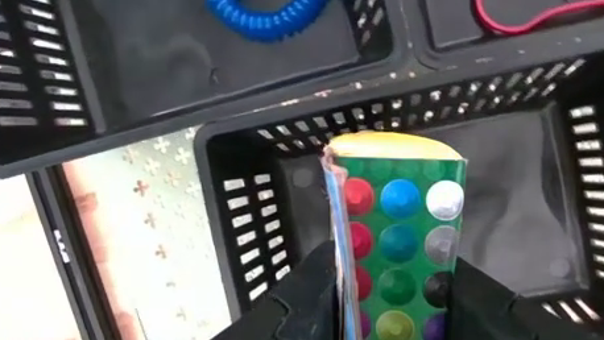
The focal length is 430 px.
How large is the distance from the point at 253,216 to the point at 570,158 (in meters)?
0.136

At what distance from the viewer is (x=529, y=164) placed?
0.180 meters

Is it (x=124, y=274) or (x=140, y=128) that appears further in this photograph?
(x=124, y=274)

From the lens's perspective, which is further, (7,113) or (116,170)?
(116,170)

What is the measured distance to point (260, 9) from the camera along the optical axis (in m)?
0.194

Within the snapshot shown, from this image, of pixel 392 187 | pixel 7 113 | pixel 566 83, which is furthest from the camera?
pixel 7 113

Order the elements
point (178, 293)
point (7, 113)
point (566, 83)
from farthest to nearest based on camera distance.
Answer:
point (178, 293) → point (7, 113) → point (566, 83)

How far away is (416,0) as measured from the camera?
0.182 meters

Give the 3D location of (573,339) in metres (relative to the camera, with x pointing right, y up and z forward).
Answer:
(0.039, -0.024, 0.056)

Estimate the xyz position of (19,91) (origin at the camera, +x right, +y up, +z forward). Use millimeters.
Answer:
(-111, 31, 181)

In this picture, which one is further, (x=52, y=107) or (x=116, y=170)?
(x=116, y=170)

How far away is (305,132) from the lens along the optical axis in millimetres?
163

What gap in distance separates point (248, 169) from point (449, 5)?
0.111 metres

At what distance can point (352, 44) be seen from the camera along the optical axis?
0.187 metres

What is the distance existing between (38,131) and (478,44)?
0.608 feet

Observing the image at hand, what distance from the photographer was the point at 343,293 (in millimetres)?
78

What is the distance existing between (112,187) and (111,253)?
0.055 metres

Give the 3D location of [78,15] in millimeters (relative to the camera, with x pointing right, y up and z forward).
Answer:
(-102, 71, 210)

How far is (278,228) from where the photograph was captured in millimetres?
189

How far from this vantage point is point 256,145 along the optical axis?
0.172 m

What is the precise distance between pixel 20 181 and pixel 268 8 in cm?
29.5

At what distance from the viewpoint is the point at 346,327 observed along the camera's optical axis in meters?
0.077
